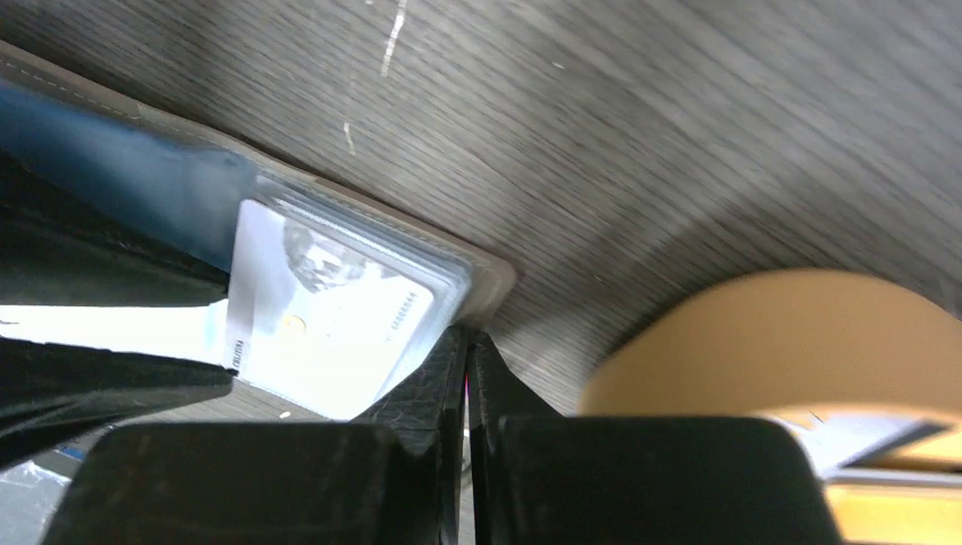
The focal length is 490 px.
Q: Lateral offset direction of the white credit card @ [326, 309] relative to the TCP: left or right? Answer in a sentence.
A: With the gripper as reference, the white credit card @ [326, 309] sits to the left.
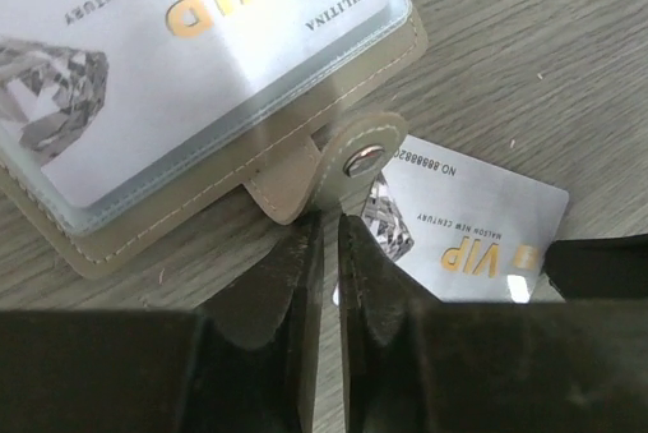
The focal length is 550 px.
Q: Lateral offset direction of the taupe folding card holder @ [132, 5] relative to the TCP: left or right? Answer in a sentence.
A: With the gripper as reference, the taupe folding card holder @ [132, 5] sits to the left.
